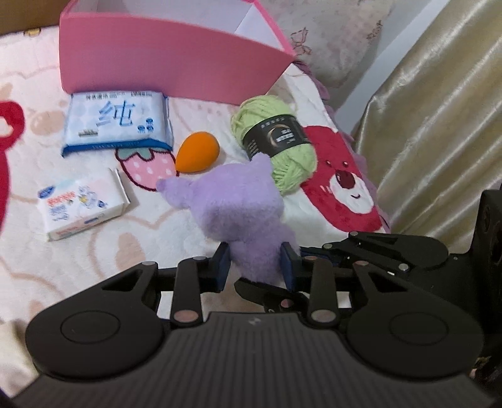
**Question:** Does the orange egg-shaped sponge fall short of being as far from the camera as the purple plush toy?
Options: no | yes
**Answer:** no

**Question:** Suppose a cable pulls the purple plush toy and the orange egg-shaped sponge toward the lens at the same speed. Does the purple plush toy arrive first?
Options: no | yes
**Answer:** yes

